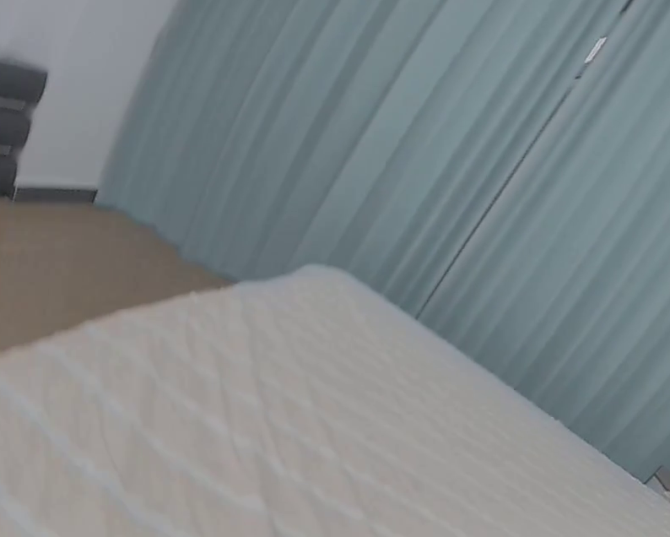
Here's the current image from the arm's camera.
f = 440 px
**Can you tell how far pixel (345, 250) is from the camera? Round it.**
approximately 176 cm

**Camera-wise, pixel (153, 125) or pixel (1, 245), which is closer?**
pixel (1, 245)

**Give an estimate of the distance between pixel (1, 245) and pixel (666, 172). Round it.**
approximately 237 cm

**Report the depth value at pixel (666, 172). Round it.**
approximately 141 cm

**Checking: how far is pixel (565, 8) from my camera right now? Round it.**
approximately 148 cm

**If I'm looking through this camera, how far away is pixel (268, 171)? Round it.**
approximately 184 cm

